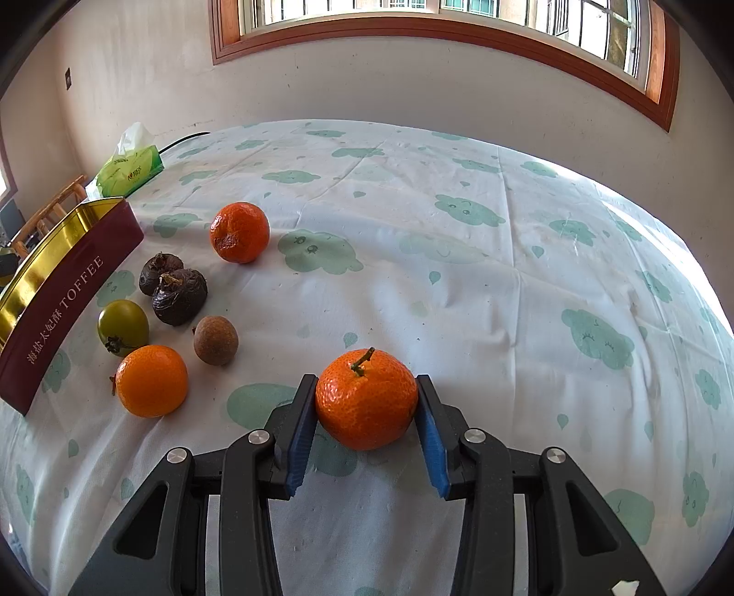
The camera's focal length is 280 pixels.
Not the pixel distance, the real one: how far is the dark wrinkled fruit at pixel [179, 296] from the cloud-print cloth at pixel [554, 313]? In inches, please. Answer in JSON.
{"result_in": 9.2}
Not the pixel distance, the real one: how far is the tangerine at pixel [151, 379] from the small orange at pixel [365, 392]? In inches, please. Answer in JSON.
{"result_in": 3.8}
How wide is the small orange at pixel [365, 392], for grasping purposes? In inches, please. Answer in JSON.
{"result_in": 1.5}
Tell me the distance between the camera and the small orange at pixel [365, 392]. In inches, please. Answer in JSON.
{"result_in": 3.6}
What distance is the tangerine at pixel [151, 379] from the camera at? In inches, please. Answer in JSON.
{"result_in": 3.9}
